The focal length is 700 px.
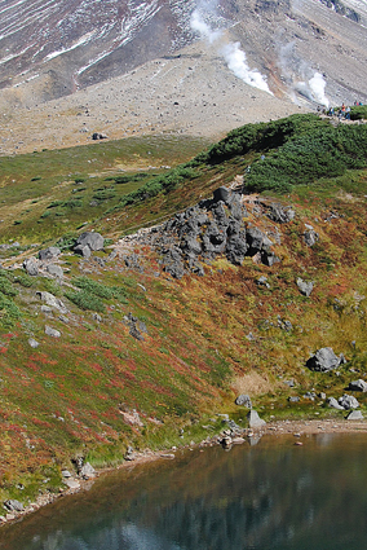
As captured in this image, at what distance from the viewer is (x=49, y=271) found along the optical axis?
42.3 metres

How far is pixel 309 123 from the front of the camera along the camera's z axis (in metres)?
73.3

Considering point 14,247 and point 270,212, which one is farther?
point 14,247

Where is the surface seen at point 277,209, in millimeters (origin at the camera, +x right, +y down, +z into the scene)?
(7189, -5055, 53396)

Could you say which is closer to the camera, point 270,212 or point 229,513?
point 229,513

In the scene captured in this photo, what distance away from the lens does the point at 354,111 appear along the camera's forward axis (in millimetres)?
77977

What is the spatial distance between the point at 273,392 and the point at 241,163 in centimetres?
3351

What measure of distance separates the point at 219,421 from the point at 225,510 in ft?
33.1

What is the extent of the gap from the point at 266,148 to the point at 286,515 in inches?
1993

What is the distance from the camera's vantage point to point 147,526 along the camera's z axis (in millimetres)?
25951

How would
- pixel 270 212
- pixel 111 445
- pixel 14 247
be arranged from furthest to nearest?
pixel 14 247 > pixel 270 212 > pixel 111 445

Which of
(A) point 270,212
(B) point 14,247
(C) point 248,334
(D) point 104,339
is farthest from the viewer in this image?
(B) point 14,247

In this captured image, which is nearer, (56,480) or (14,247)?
(56,480)

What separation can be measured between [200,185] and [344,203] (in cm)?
1524

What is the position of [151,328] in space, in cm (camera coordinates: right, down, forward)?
(-188, 317, 4191)

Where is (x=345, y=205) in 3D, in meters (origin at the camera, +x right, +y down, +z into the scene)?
(13.31, -5.73, 56.89)

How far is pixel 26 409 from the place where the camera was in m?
29.9

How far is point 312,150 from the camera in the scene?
6424 centimetres

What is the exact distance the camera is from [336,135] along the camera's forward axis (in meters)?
65.9

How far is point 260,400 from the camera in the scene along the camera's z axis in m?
41.0

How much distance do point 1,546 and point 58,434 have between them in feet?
23.3

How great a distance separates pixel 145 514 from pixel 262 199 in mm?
32636

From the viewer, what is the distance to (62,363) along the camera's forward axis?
34.1m
